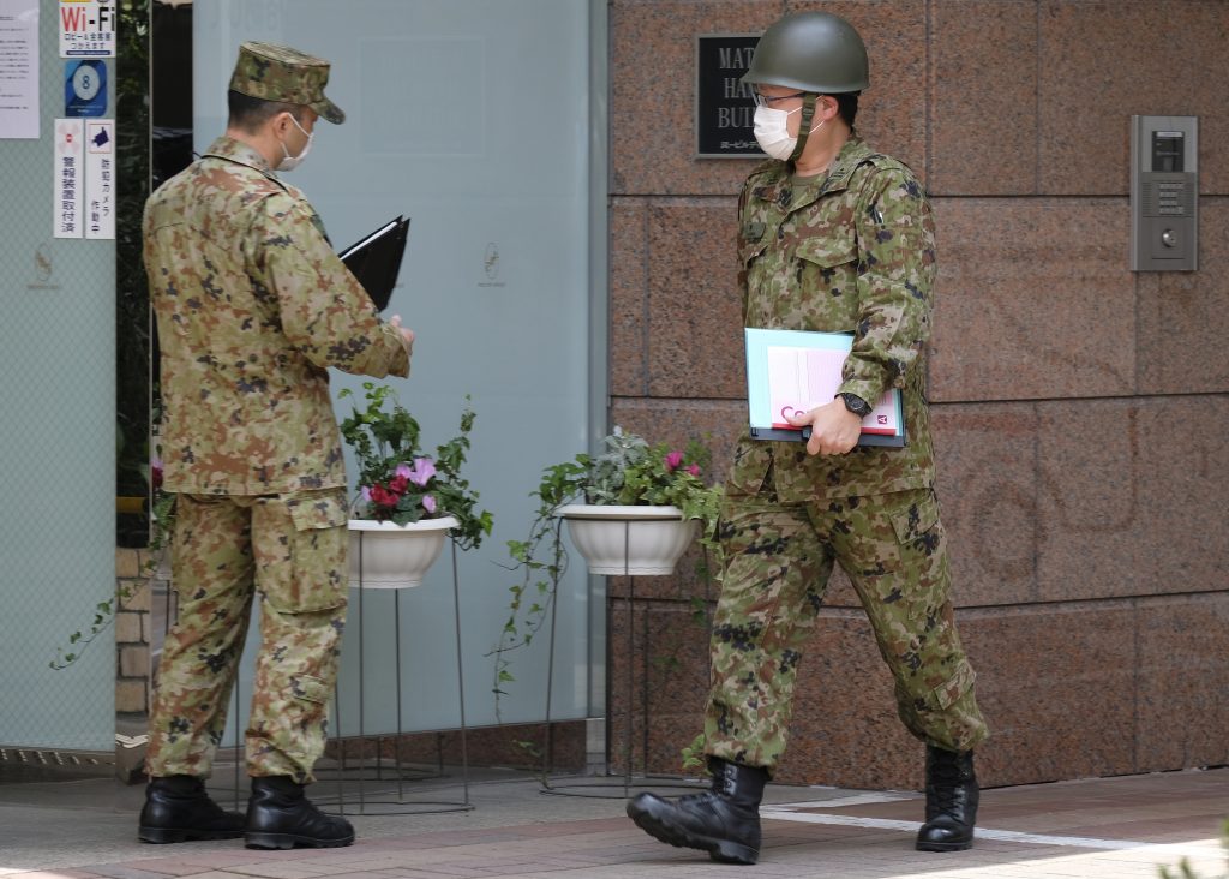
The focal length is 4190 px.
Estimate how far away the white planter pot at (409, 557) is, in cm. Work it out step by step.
Opposite edges: (348, 526), (457, 524)
Physical span ~ 31.3 cm
Span in the image = sqrt((457 - 348)**2 + (526 - 524)**2) = 109 px
Distance = focal length * physical span / span in the image = 4190 * 31.3 / 109 = 1203.2 cm
